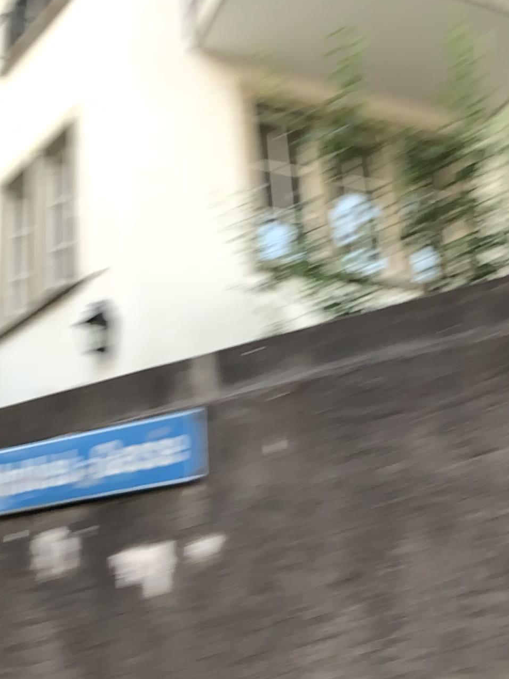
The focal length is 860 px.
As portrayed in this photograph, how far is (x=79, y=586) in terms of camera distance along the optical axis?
2428mm

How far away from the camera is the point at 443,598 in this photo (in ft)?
6.50

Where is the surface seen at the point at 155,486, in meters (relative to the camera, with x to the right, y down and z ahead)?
(-0.28, 0.41, 2.42)

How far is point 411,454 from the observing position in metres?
2.14

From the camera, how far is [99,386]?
265 centimetres

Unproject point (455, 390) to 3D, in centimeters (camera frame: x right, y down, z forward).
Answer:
(50, 13, 215)

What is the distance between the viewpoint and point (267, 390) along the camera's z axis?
7.80 feet

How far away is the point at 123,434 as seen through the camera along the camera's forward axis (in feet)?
8.25

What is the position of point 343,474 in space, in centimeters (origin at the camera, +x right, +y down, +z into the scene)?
(23, 35, 220)

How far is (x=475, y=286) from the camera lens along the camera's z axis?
224 cm

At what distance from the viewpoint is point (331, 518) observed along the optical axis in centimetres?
217

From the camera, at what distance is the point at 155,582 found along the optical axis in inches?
91.6

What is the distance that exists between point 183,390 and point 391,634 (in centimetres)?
91
